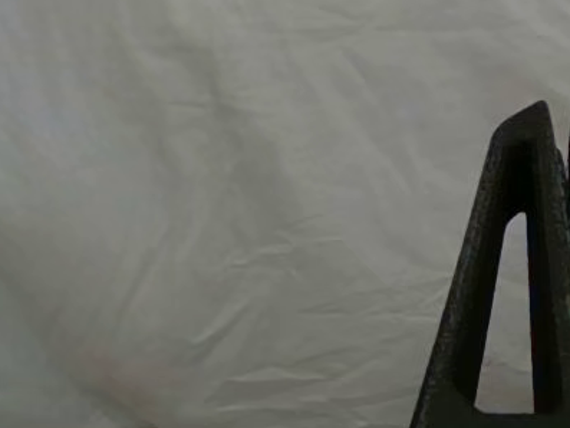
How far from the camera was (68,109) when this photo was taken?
0.680 meters

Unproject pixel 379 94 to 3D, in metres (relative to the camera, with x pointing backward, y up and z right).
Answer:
(-0.595, 0.077, 0.062)

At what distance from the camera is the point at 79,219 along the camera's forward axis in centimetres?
68.2

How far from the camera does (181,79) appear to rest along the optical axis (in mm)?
646

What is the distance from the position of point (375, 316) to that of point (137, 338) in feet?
0.588

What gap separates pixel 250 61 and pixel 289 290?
0.504 ft

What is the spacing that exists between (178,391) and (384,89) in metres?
0.272

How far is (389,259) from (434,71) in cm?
12.3

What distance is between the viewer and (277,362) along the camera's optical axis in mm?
662

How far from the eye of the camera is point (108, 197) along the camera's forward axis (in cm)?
67.4

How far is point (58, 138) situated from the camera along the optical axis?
0.683 m

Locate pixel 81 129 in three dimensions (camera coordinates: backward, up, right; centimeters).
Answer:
(-67.8, 5.8, -13.4)

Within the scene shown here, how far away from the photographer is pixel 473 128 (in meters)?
0.574

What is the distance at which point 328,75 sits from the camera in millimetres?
607

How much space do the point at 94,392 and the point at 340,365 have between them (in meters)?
0.222

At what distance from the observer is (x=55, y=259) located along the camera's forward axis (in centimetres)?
69.4

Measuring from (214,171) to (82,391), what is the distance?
0.236 meters

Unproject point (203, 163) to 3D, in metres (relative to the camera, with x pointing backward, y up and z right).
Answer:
(-0.647, 0.035, -0.050)
